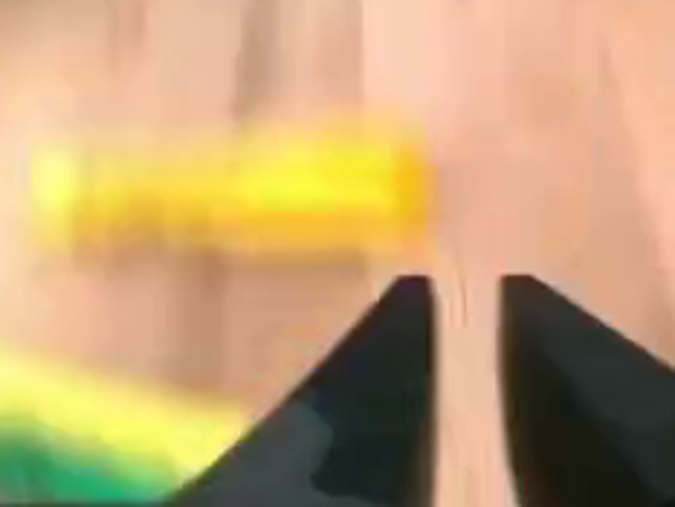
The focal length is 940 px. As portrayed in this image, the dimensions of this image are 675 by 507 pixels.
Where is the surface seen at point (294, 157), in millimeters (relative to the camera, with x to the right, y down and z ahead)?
(-15, -35, 338)

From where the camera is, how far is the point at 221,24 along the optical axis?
0.402 metres

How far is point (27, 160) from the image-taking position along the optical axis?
1.179 ft

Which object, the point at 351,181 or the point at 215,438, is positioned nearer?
the point at 215,438

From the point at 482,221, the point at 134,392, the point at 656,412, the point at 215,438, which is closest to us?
the point at 656,412

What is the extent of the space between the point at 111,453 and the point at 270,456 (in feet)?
0.684

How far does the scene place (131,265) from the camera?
0.322m

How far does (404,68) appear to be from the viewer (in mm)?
375

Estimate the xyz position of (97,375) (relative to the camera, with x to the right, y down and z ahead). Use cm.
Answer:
(-7.3, 3.7, 29.7)

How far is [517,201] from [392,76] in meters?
0.081

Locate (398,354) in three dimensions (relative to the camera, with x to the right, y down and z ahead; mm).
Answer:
(6, 9, 84)

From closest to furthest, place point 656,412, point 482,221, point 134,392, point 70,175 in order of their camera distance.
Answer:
1. point 656,412
2. point 134,392
3. point 482,221
4. point 70,175

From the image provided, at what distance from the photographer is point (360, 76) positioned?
0.373m

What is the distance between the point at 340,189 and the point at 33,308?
4.26 inches

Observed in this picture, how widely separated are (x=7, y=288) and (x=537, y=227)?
18.0 cm

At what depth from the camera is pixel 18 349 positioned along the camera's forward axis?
30.7cm

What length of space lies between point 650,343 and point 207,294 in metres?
0.142

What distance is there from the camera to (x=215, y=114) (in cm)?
36.7

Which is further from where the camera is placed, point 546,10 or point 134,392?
point 546,10

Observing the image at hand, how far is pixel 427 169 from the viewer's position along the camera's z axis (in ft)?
1.112

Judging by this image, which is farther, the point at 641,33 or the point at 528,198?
the point at 641,33

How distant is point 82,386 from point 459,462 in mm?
116

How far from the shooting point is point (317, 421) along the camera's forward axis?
72 millimetres
